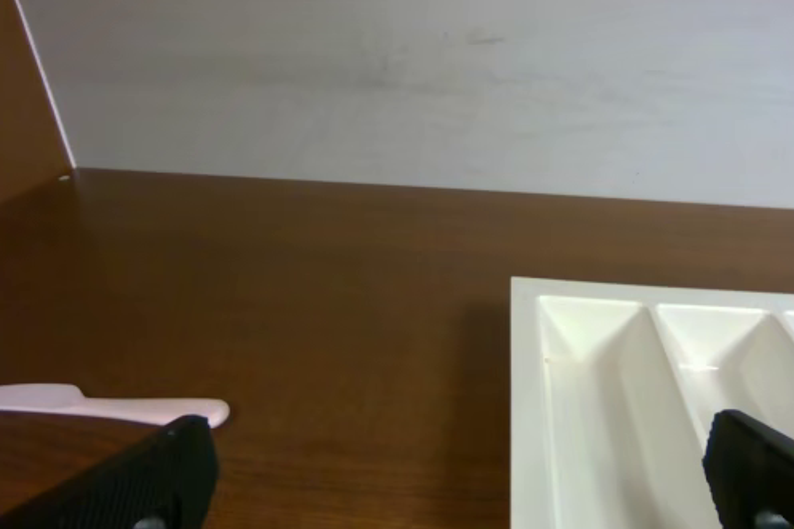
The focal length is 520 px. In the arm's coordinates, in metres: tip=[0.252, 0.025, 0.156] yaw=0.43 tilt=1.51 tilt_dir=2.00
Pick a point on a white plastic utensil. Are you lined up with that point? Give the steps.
White plastic utensil: pixel (42, 398)
Where the gripper would land if lowered vertically: below the picture
Gap right in the picture ≈ -0.259 m
Gap up in the picture ≈ 0.167 m
Picture right, in the arm's axes = (cos(yaw), sin(yaw)) = (cos(0.43), sin(0.43)) = (0.909, 0.417)
Picture up, in the arm's axes = (-sin(yaw), cos(yaw)) = (-0.417, 0.909)
Move = gap right × picture right + gap up × picture up = -0.259 × (0.909, 0.417) + 0.167 × (-0.417, 0.909) = (-0.305, 0.044) m
New position = tip + move = (0.252, 0.025) + (-0.305, 0.044) = (-0.053, 0.069) m
Length of the move = √((-0.305)² + 0.044²) = 0.308 m
Lined up (within 0.02 m)? 0.308 ≥ 0.02, so no
